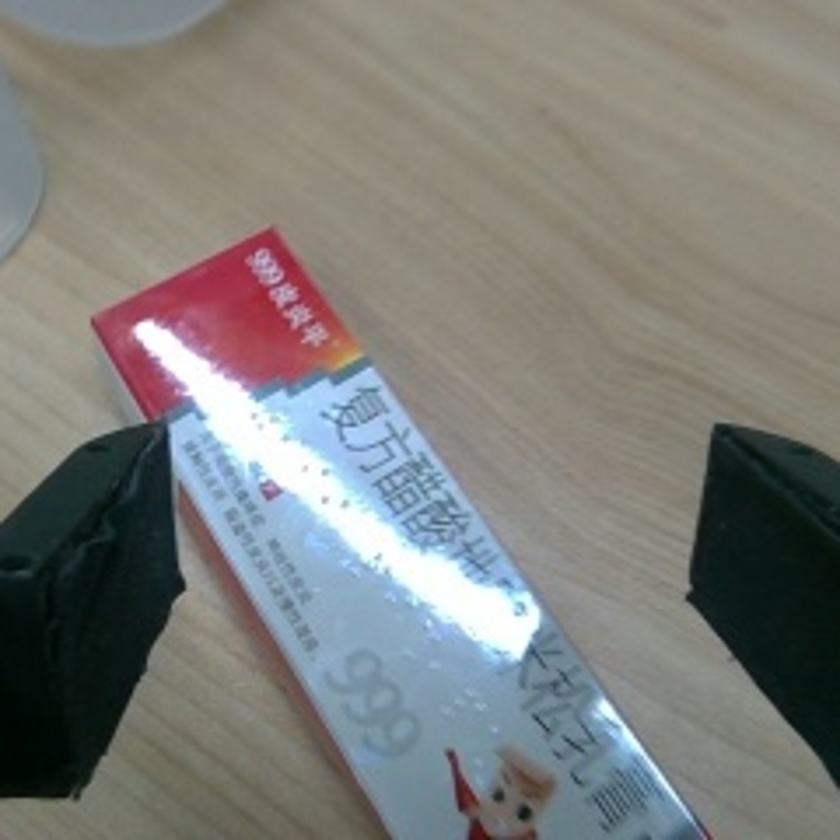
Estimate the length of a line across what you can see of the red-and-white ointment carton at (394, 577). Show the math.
Physical size ≈ 4.1 cm
Edges: (283, 656), (478, 519)
Size in the image = √((478 - 283)² + (656 - 519)²) = 238 px
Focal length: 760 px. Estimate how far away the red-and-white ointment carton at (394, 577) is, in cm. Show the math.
Depth = focal length × physical size / size in the image = 760 × 4.1 / 238 = 13.1 cm
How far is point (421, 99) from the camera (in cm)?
19.1
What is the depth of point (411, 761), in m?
0.123
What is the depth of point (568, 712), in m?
0.127
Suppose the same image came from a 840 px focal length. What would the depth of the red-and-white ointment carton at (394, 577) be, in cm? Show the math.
Depth = focal length × physical size / size in the image = 840 × 4.1 / 238 = 14.5 cm
